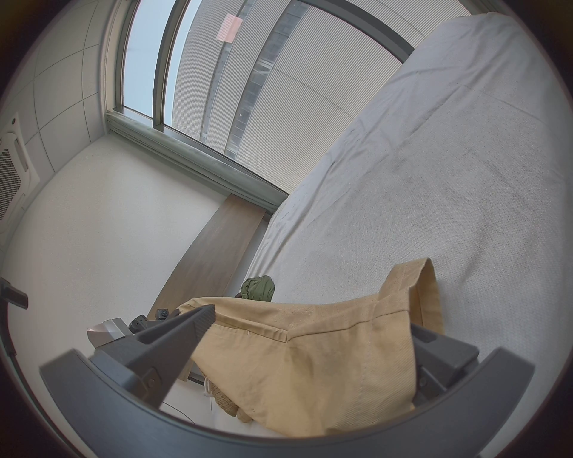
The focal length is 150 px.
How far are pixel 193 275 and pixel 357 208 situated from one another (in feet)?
3.582

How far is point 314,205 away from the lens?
0.569 metres

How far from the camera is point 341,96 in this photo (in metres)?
0.771

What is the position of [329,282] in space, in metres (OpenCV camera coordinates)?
(0.078, 0.098, 0.270)

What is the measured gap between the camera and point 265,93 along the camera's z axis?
872mm

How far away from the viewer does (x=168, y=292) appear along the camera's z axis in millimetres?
829

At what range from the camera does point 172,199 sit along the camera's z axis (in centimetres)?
120.3

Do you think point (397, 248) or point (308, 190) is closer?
point (397, 248)

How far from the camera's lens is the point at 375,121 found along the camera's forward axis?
1.398ft

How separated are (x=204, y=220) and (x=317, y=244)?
1.192 meters

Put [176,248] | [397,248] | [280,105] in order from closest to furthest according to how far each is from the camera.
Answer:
[397,248], [280,105], [176,248]

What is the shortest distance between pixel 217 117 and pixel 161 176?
2.645 ft

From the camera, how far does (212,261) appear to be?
106.2 cm

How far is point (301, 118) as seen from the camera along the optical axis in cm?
95.3

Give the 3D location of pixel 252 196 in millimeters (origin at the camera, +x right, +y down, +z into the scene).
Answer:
(-317, -300, 1400)

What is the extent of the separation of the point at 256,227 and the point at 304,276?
1.059m

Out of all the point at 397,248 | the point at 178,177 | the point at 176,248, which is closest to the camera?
the point at 397,248

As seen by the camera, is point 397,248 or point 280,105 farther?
point 280,105

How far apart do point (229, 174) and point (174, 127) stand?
90.5cm

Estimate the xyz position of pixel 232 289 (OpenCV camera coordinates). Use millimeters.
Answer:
(-393, 439, 1052)

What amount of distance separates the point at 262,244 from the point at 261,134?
88.3 cm

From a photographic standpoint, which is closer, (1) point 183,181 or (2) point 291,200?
(2) point 291,200

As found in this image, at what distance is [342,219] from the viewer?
0.339 m
